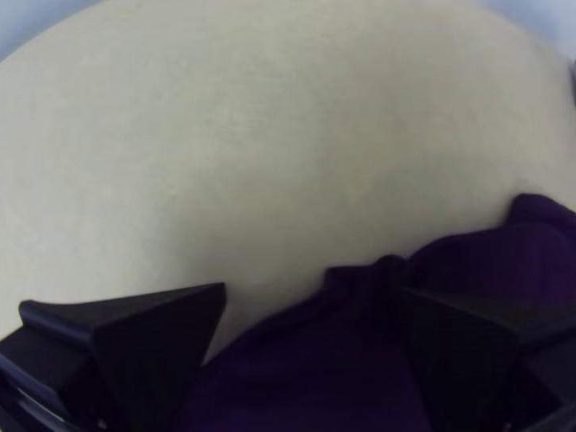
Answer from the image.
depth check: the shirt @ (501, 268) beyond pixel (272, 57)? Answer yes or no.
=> No.
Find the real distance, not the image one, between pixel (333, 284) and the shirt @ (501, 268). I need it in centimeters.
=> 9.1 cm.
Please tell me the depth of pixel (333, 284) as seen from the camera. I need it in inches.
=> 4.5 in.
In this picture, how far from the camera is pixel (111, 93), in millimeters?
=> 125 mm.
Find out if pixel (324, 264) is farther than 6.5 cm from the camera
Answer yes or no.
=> Yes.
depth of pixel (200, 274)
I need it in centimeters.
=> 11.7 cm.
